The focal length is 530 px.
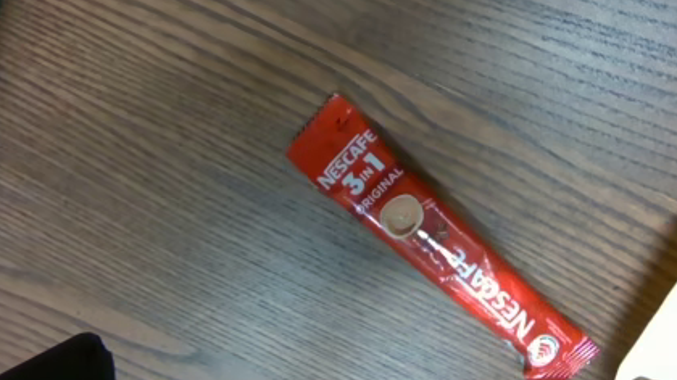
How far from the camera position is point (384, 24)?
20.0 centimetres

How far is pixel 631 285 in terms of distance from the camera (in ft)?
0.697

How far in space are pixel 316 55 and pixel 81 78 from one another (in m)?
0.102

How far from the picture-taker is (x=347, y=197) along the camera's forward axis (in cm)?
21.3

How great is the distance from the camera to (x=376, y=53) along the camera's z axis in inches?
8.03

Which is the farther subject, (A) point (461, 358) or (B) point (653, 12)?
(A) point (461, 358)

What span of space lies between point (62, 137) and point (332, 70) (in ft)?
0.409

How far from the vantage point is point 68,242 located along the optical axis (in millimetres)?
256

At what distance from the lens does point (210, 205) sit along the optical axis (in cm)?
23.6

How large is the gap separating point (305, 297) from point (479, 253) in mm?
82

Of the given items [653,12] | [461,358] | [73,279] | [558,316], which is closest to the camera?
[653,12]

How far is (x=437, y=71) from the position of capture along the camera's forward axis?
20.2cm

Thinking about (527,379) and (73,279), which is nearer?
(527,379)

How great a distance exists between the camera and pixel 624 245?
0.682 ft

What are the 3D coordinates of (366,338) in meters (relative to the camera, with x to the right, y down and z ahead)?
(0.014, 0.069, 0.243)

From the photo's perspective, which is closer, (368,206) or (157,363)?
(368,206)

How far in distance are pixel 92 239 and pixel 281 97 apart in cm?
11.4

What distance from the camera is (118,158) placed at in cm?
23.8

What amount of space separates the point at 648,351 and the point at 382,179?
0.129 metres

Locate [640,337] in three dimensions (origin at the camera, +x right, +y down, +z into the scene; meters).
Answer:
(0.122, 0.060, 0.200)

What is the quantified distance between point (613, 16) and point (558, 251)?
0.096 metres

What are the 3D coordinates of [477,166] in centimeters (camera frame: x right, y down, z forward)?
(5.7, -1.0, 20.9)

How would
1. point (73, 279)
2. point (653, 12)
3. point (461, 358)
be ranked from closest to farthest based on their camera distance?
1. point (653, 12)
2. point (461, 358)
3. point (73, 279)
